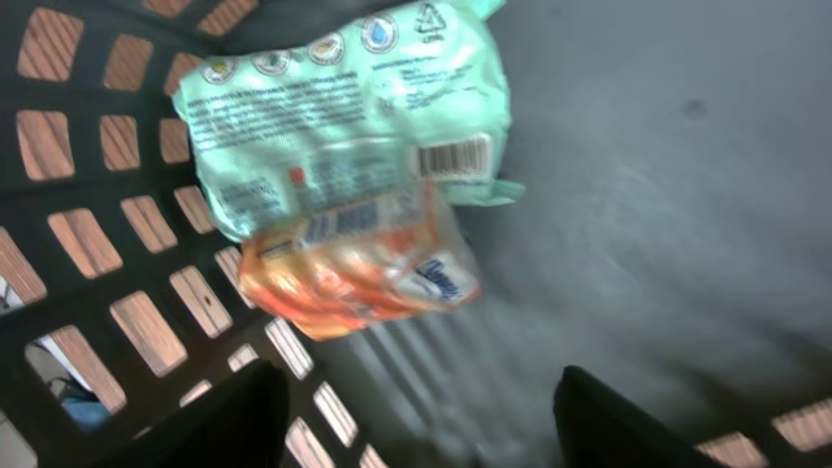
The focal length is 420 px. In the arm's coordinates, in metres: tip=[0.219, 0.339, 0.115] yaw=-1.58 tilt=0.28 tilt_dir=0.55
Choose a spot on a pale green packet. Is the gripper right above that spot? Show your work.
Pale green packet: at (359, 112)
Where the gripper would land: (439, 297)
Gap right in the picture ≈ -0.031 m
Gap up in the picture ≈ 0.064 m
Picture right, in the arm's axes = (cos(yaw), sin(yaw)) = (cos(-1.58), sin(-1.58)) = (-0.009, -1.000)
Picture up, in the arm's axes = (-sin(yaw), cos(yaw)) = (1.000, -0.009)
Move = gap right * picture right + gap up * picture up = -0.031 * (-0.009, -1.000) + 0.064 * (1.000, -0.009) = (0.064, 0.030) m
New position = tip + move = (0.219, 0.339) + (0.064, 0.030) = (0.283, 0.369) m
Length of the move = sqrt(0.064^2 + 0.030^2) = 0.071 m
Lined up (within 0.02 m)? 0.071 >= 0.02, so no
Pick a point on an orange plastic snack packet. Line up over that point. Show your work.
Orange plastic snack packet: at (368, 264)
Where the gripper would land: (439, 297)
Gap right in the picture ≈ -0.020 m
Gap up in the picture ≈ 0.016 m
Picture right, in the arm's axes = (cos(yaw), sin(yaw)) = (cos(-1.58), sin(-1.58)) = (-0.009, -1.000)
Picture up, in the arm's axes = (-sin(yaw), cos(yaw)) = (1.000, -0.009)
Move = gap right * picture right + gap up * picture up = -0.020 * (-0.009, -1.000) + 0.016 * (1.000, -0.009) = (0.016, 0.020) m
New position = tip + move = (0.219, 0.339) + (0.016, 0.020) = (0.235, 0.359) m
Length of the move = sqrt(0.016^2 + 0.020^2) = 0.026 m
Lined up before the move (within 0.02 m)? 0.026 >= 0.02, so no
